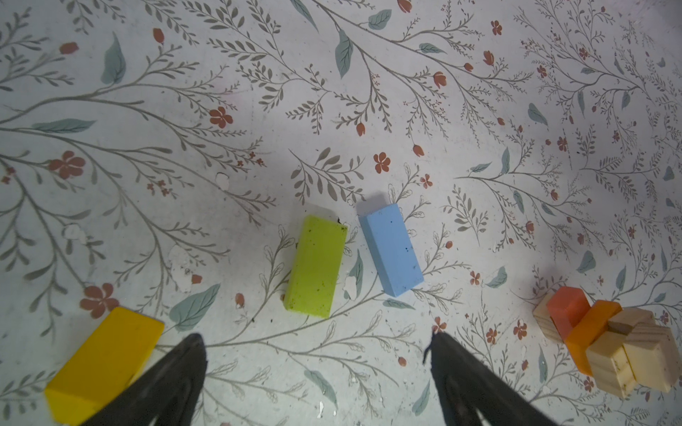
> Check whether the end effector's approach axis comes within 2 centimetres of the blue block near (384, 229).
Nope
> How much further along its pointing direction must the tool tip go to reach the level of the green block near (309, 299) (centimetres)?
Approximately 5.5 centimetres
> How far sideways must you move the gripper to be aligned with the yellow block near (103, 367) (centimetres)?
Left 10.7 centimetres
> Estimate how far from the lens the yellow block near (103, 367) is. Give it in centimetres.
Approximately 11.9 centimetres
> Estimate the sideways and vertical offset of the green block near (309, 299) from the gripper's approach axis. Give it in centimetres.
Left 0.7 centimetres, down 3.2 centimetres
